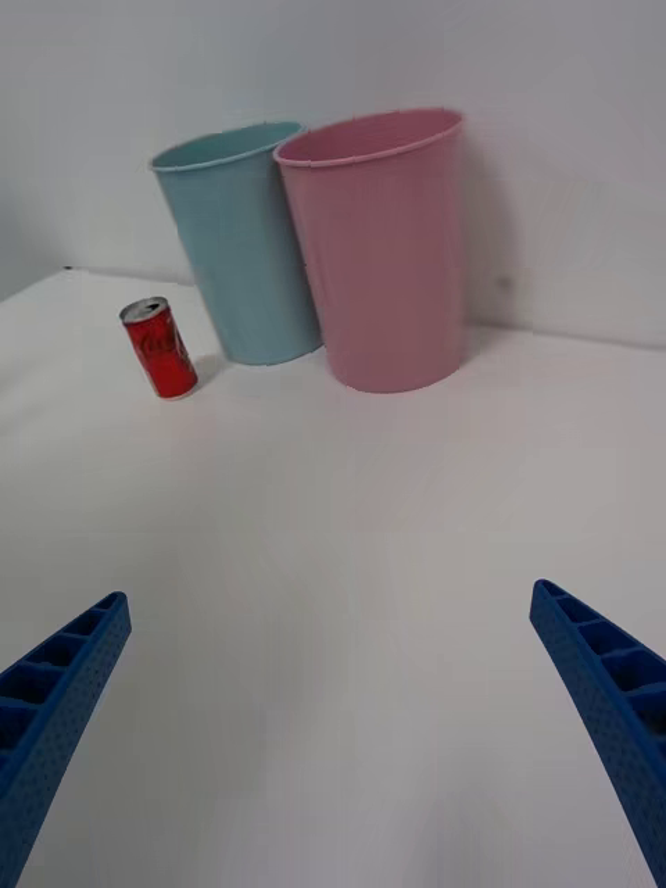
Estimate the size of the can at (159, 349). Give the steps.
Real size ~ 11.3 cm
Edges: (139, 300), (180, 397)
Size in the image = sqrt((180 - 139)**2 + (397 - 300)**2) = 105 px
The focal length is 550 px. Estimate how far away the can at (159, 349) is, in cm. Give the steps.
Distance = focal length * real size / size in the image = 550 * 11.3 / 105 = 59.2 cm
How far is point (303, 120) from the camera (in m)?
0.593
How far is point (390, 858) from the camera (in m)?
0.257
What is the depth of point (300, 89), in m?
0.573
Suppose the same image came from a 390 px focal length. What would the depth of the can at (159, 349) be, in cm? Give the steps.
Distance = focal length * real size / size in the image = 390 * 11.3 / 105 = 42.0 cm
